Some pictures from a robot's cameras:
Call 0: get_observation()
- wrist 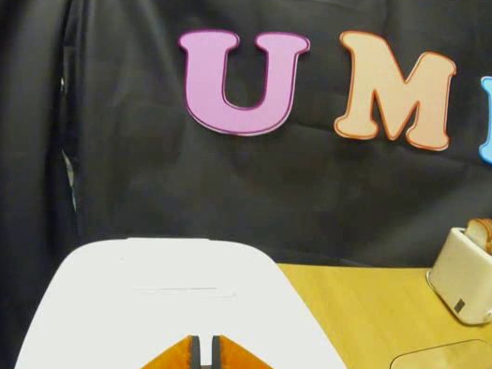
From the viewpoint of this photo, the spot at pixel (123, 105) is 25.1 inches away.
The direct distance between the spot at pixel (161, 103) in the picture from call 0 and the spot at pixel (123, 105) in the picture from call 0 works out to 3.5 inches.
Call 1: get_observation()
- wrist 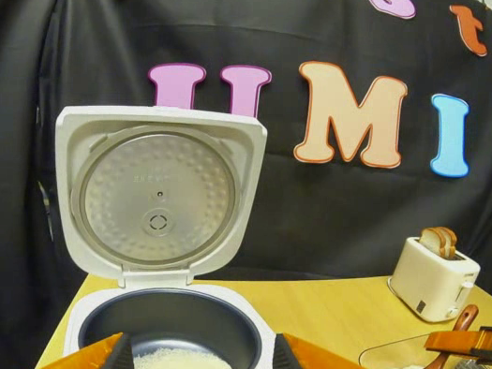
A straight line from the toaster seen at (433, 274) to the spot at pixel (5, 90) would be 41.5 inches long.
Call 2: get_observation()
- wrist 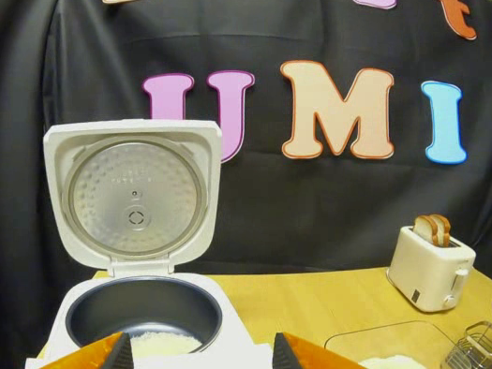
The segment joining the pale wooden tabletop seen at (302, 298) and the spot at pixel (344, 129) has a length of 19.8 inches.
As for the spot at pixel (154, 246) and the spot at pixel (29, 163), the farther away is the spot at pixel (29, 163).
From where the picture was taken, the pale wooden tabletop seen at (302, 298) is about 24.6 inches away.
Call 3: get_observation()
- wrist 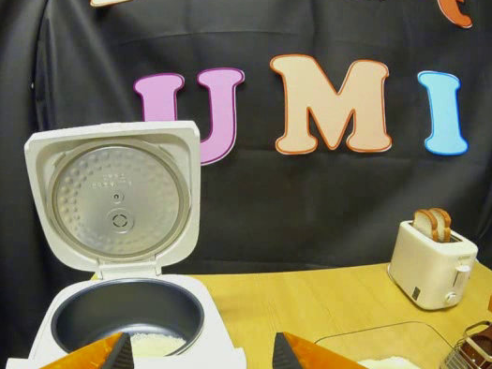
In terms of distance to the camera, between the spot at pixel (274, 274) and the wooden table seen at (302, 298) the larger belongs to the spot at pixel (274, 274).
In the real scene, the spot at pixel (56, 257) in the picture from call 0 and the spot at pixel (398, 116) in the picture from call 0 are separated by 36.9 inches, point to point.
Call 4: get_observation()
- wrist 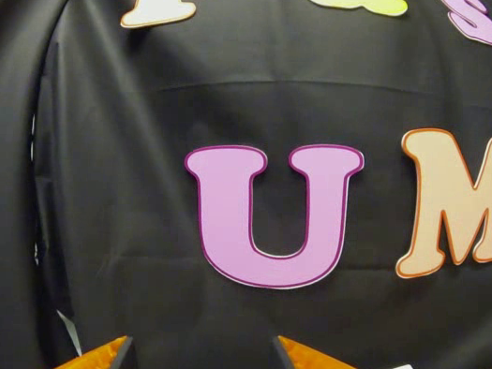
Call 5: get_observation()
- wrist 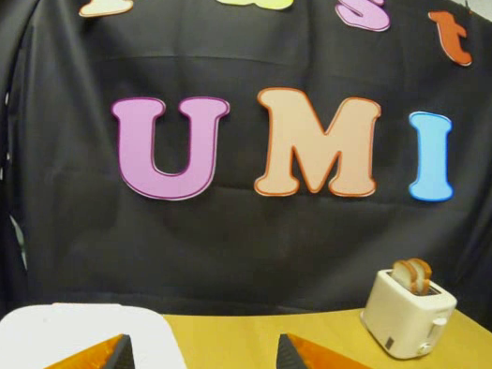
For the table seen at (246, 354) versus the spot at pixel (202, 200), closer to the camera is the table seen at (246, 354).
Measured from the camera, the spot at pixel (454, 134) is 28.9 inches away.
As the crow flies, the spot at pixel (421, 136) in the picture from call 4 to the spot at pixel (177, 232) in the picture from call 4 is 18.7 inches.
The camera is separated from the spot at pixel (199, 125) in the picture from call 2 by 14.5 inches.
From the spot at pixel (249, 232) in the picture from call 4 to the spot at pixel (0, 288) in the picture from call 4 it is 17.6 inches.
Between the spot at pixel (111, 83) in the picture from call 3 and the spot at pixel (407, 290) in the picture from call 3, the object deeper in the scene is the spot at pixel (111, 83) in the picture from call 3.
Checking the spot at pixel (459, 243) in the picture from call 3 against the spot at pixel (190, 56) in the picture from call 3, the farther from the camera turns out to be the spot at pixel (190, 56) in the picture from call 3.
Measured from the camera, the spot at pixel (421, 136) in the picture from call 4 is 18.3 inches away.
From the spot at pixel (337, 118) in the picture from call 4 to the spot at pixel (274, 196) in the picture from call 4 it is 7.4 inches.
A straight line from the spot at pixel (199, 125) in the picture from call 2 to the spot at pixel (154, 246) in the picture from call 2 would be 8.1 inches long.
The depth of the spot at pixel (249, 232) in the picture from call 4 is 19.6 inches.
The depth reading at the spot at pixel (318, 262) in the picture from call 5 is 30.4 inches.
